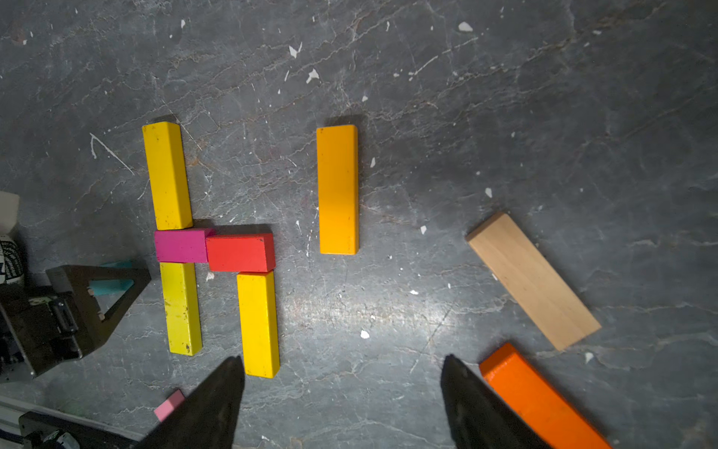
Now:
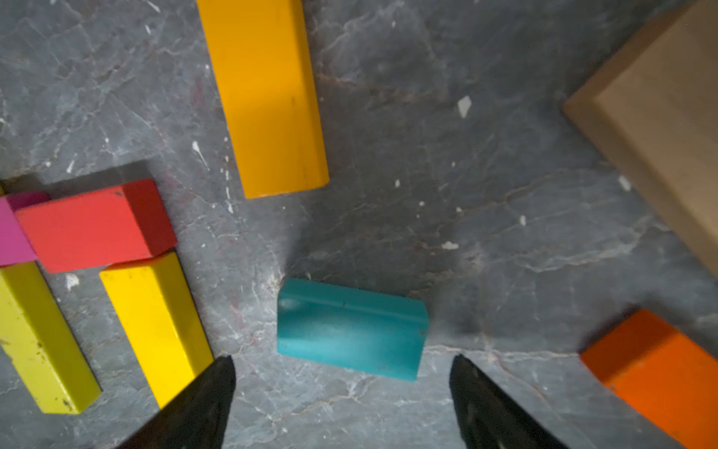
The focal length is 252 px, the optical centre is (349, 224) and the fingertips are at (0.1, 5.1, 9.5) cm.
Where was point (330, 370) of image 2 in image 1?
[343, 353]
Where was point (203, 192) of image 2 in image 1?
[295, 244]
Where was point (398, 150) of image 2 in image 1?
[392, 242]
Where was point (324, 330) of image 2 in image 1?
[344, 329]
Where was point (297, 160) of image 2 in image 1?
[346, 241]
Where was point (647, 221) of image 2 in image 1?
[506, 296]
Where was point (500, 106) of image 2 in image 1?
[438, 232]
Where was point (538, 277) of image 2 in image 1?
[457, 316]
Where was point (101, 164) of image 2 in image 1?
[248, 221]
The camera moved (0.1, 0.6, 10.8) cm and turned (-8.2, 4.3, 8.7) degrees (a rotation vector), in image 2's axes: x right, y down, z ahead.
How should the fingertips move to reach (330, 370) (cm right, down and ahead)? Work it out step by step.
Same point in image 1: (343, 353)
Lens distortion: small
Corrected for the turn = (343, 353) rotated by (8.2, -4.3, -8.7) degrees = (341, 311)
Parallax in y = 311 - 370 = -59 px
Pixels from centre = 311 - 224 = 87 px
Depth = (focal length * move down - pixels from centre * move ahead) / parallax = (252 * 0.6 - 87 * 10.8) / (-59) = (151.2 - 939.6) / (-59) = -788.4 / (-59) = 13.4 cm
Right of the camera: about -1.0 cm
Down from the camera: about 7.2 cm
Offset = (right, down, depth) - fingertips = (-1.0, 7.2, 13.4) - (0.1, 5.1, 9.5) = (-1.1, 2.1, 3.9) cm
If I closed now, would that point be between the fingertips? no
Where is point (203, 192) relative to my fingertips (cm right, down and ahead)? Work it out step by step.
Same point in image 1: (295, 244)
Lens distortion: small
Corrected for the turn = (295, 244) rotated by (8.2, -4.3, -8.7) degrees = (276, 218)
Parallax in x = 276 - 203 = 73 px
Pixels from centre = 276 - 349 = -73 px
Depth = (focal length * move right - pixels from centre * move ahead) / parallax = (252 * 0.1 - (-73) * 10.8) / 73 = (25.2 - (-788.4)) / 73 = 813.6 / 73 = 11.1 cm
Right of the camera = (x - centre x) * depth / focal length = (203 - 349) * 11.1 / 252 = -6.4 cm
Down from the camera = (y - centre y) * depth / focal length = (192 - 224) * 11.1 / 252 = -1.4 cm
Offset = (right, down, depth) - fingertips = (-6.4, -1.4, 11.1) - (0.1, 5.1, 9.5) = (-6.5, -6.5, 1.6) cm
If I closed now, would that point be between the fingertips? no
